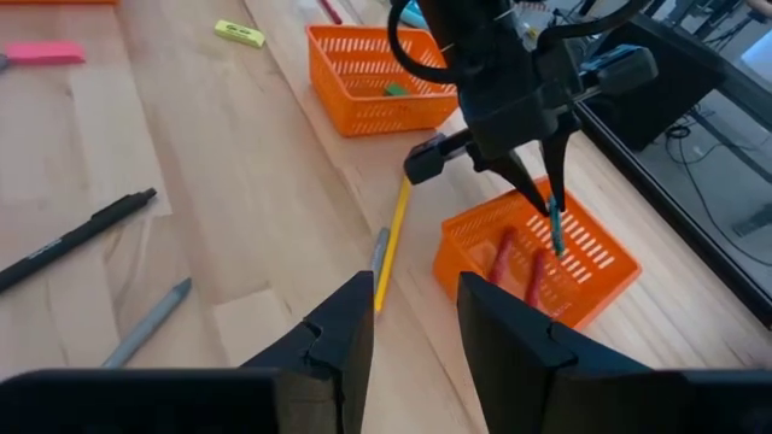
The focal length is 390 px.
### If the image were rotated by four quarter turns, would the yellow eraser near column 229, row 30 sit on the right or left?
left

### Swinging the camera right or left: which one points it more away from the grey crayon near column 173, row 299?
right

### Under the convention that brightness falls off with distance from the lens in a depth image, which object shows up more dimly, the grey crayon or the yellow eraser?
the yellow eraser

### Would panning the wrist camera slightly left bring the yellow eraser nearer the image centre?
yes

